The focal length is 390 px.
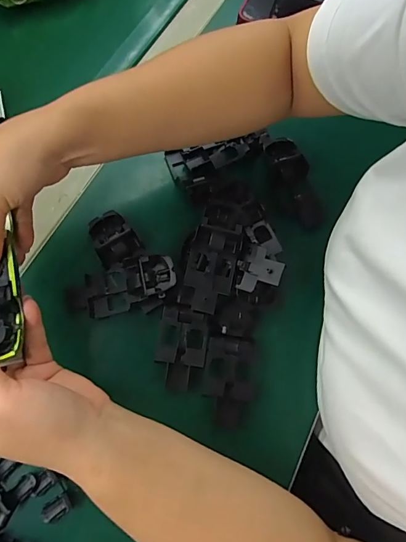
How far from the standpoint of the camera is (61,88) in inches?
20.84

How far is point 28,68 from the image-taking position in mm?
487

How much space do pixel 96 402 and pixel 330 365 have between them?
0.573 feet

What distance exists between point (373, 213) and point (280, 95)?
0.394 feet

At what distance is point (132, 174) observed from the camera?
407 millimetres

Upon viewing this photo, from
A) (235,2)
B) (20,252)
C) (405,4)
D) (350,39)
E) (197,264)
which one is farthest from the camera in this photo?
(235,2)

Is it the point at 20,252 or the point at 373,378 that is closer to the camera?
the point at 373,378

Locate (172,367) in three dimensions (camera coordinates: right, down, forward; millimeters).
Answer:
(-28, 80, 358)

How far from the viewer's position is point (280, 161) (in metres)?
0.41

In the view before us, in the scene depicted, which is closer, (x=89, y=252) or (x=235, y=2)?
(x=89, y=252)

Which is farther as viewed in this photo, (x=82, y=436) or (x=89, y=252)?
(x=89, y=252)

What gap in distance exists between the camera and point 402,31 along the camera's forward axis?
224mm

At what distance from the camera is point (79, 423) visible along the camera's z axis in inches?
9.76

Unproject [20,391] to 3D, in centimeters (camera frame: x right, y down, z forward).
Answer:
(-10.7, 6.8, 23.5)

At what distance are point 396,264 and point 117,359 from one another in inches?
9.53

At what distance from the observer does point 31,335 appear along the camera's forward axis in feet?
0.95

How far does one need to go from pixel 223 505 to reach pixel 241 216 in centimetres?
22.8

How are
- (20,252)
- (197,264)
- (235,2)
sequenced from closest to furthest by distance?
1. (20,252)
2. (197,264)
3. (235,2)

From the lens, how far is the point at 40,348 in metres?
0.29

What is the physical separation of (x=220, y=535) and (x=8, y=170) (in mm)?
270

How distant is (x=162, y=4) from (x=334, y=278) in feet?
1.53

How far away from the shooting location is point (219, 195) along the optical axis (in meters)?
0.37

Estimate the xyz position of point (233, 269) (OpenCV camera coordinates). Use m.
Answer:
(0.028, -0.005, 0.375)
